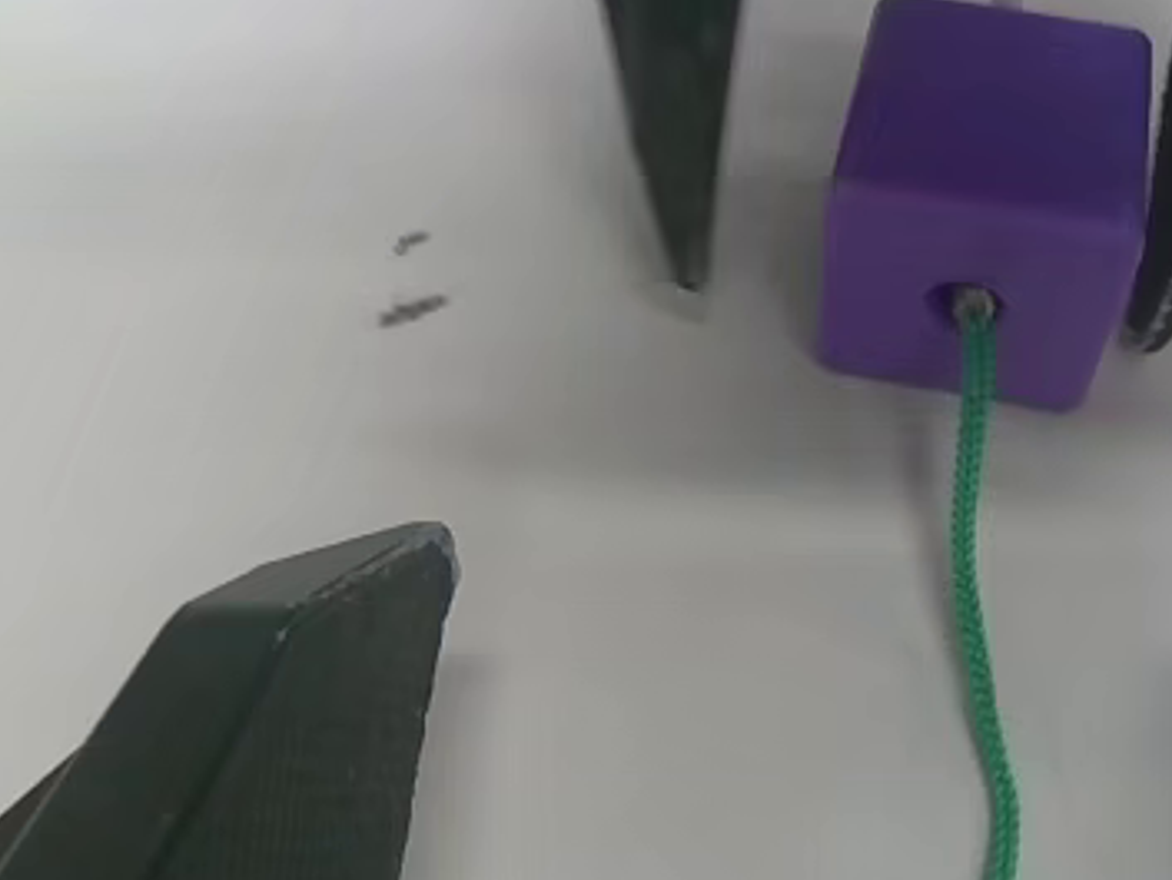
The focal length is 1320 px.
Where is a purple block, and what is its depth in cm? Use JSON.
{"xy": [1001, 124], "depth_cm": 12.1}
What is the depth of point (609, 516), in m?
0.131
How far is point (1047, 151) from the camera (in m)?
0.120
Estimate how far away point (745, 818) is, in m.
0.115
